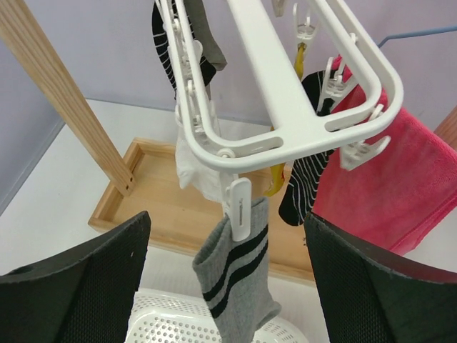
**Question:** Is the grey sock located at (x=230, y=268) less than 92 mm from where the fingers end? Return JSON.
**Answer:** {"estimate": true}

